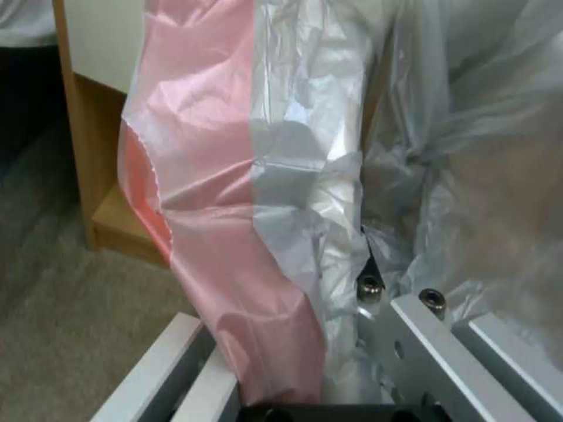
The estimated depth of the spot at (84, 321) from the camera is 464 millimetres.
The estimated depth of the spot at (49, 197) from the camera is 552 millimetres.
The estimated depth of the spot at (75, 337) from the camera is 448 millimetres.
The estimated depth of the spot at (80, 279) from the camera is 494 millimetres.
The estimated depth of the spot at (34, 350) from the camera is 422 millimetres.
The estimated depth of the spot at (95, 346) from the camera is 452 millimetres.
